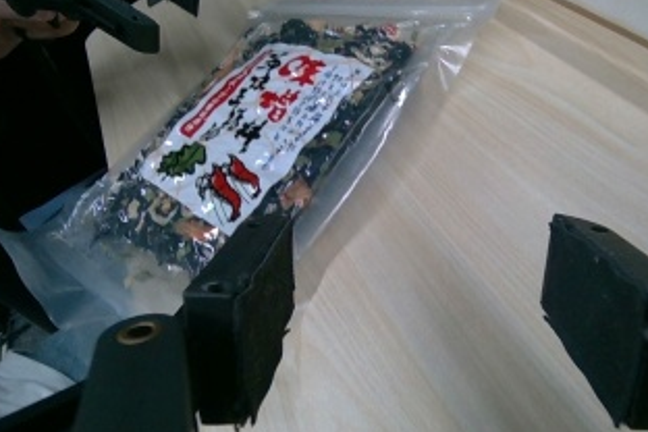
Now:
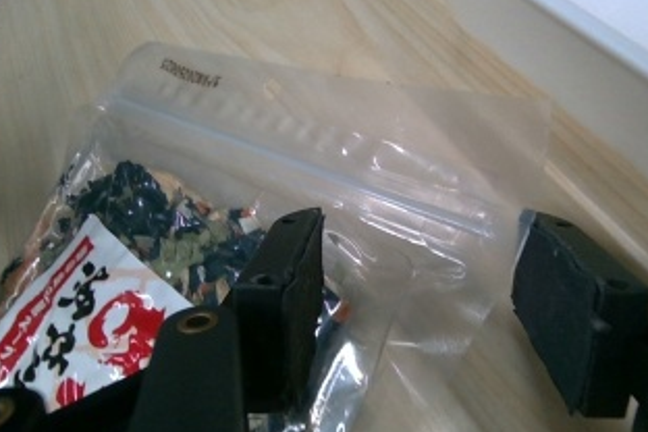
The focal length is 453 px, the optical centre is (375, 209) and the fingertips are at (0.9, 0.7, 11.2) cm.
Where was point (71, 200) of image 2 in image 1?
[250, 44]
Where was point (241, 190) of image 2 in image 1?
[362, 19]
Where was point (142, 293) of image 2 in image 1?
[309, 56]
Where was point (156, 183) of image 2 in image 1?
[308, 26]
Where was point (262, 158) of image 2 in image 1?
[372, 11]
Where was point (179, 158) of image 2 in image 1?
[322, 16]
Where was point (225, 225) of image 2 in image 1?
[353, 32]
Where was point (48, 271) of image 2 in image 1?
[243, 65]
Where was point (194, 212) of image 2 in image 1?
[334, 30]
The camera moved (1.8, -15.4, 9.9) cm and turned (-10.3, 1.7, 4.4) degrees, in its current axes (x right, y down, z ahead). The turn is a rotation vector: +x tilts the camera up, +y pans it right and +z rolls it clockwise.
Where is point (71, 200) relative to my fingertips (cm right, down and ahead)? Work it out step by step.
Match in image 1: (250, 44)
Lens distortion: small
Without the rotation = (250, 44) rotated by (10.3, -1.7, -4.4) degrees = (207, -46)
Shift in y = -46 - 200 = -246 px
Pixels from centre = -46 - 209 = -255 px
Depth = (focal length * move down - pixels from centre * move ahead) / shift = (453 * (-15.4) - (-255) * 9.9) / (-246) = (-6976.2 - (-2524.5)) / (-246) = -4451.7 / (-246) = 18.1 cm
Right of the camera: about -12.3 cm
Down from the camera: about -0.4 cm
From the fingertips = (right, down, depth) - fingertips = (-12.3, -0.4, 18.1) - (0.9, 0.7, 11.2) = (-13.2, -1.1, 6.9) cm
Between the fingers? no
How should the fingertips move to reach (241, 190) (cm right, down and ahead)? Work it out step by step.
Match in image 1: (362, 19)
Lens distortion: small
Without the rotation = (362, 19) rotated by (10.3, -1.7, -4.4) degrees = (327, -84)
Shift in y = -84 - 190 = -274 px
Pixels from centre = -84 - 209 = -293 px
Depth = (focal length * move down - pixels from centre * move ahead) / shift = (453 * (-15.4) - (-293) * 9.9) / (-274) = (-6976.2 - (-2900.7)) / (-274) = -4075.5 / (-274) = 14.9 cm
Right of the camera = (x - centre x) * depth / focal length = (241 - 375) * 14.9 / 453 = -4.4 cm
Down from the camera = (y - centre y) * depth / focal length = (190 - 209) * 14.9 / 453 = -0.6 cm
From the fingertips = (right, down, depth) - fingertips = (-4.4, -0.6, 14.9) - (0.9, 0.7, 11.2) = (-5.3, -1.3, 3.7) cm
Between the fingers? no
